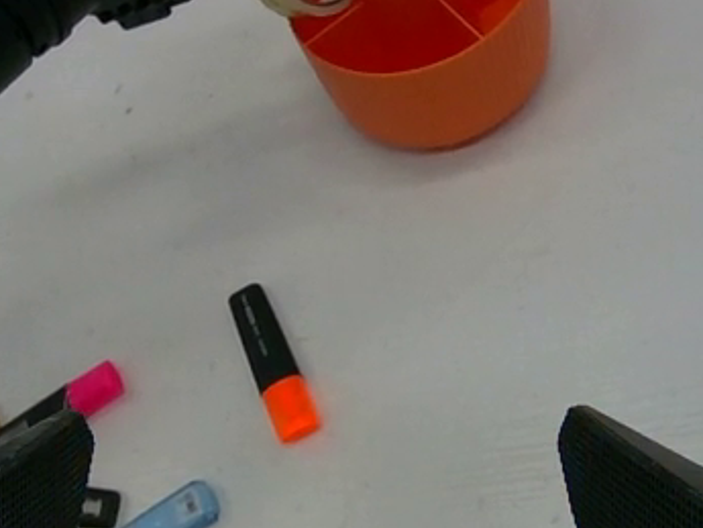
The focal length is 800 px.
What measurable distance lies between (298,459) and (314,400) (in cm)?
3.6

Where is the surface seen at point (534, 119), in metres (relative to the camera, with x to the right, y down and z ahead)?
(0.114, -0.089, 0.507)

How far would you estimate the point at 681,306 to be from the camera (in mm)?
431

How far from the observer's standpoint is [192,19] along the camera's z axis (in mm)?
643

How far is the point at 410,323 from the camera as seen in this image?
1.558 feet

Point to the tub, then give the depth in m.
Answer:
(451, 68), 0.435 m

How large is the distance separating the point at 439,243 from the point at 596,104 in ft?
0.42

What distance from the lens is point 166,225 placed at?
563 mm

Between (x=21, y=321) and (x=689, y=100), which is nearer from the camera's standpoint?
(x=689, y=100)

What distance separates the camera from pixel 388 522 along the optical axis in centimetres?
42.8

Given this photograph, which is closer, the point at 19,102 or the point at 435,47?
the point at 435,47

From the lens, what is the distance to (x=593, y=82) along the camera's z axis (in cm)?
50.6

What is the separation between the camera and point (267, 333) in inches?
19.17

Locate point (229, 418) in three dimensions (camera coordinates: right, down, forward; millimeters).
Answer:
(-75, 95, 484)

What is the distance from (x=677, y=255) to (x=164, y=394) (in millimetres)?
317

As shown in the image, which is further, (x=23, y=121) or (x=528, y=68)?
(x=23, y=121)

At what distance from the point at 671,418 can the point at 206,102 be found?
15.23 inches

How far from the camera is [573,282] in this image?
1.492 ft
